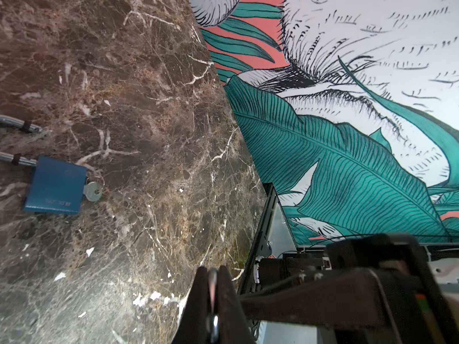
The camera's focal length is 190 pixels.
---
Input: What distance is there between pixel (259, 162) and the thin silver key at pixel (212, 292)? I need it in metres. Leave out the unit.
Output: 0.62
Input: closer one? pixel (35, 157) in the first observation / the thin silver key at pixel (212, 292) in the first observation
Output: thin silver key at pixel (212, 292) in the first observation
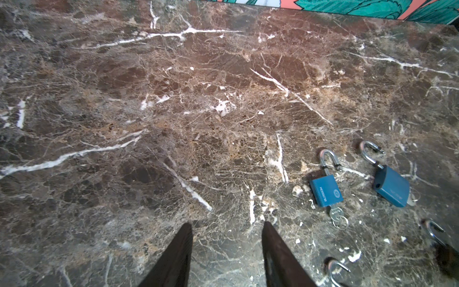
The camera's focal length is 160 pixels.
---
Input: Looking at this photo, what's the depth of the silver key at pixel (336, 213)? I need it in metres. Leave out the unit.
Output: 0.22
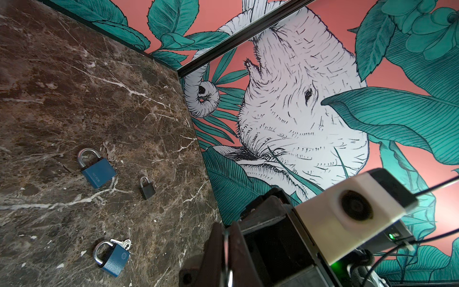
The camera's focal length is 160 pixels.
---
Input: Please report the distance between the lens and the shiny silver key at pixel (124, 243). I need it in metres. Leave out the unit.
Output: 0.32
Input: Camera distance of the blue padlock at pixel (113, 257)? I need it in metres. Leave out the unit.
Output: 0.29
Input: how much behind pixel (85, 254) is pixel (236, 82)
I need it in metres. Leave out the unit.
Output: 0.45
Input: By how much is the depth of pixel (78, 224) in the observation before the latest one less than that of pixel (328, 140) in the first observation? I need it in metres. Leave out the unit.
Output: 0.40
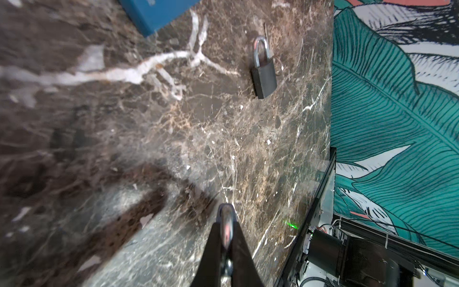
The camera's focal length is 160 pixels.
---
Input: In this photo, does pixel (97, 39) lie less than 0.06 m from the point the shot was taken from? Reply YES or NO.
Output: NO
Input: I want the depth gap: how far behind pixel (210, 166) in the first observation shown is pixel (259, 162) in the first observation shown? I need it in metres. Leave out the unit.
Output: 0.29
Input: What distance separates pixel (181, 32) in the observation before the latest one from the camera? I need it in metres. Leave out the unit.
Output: 0.58
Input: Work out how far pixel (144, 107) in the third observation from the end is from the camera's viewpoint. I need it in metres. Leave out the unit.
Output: 0.24
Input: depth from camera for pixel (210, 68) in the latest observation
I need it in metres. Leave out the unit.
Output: 0.12
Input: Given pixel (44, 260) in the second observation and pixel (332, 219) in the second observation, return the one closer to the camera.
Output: pixel (44, 260) in the second observation
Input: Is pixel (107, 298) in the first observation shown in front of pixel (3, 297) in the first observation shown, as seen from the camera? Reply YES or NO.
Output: NO
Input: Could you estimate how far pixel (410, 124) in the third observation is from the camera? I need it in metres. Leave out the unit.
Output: 0.51
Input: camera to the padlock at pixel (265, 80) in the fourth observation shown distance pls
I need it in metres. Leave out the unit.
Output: 0.16
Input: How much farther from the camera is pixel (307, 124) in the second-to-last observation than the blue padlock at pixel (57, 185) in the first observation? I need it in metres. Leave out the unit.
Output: 0.46
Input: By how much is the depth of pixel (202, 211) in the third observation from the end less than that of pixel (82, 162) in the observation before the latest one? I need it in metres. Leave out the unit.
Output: 0.09
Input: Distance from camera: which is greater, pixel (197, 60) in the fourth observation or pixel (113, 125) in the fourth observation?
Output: pixel (197, 60) in the fourth observation
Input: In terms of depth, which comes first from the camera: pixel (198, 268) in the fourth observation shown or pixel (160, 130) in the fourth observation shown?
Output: pixel (198, 268) in the fourth observation shown
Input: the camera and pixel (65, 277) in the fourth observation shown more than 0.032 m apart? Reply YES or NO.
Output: YES
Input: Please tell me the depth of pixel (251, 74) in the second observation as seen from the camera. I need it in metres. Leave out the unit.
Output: 0.29
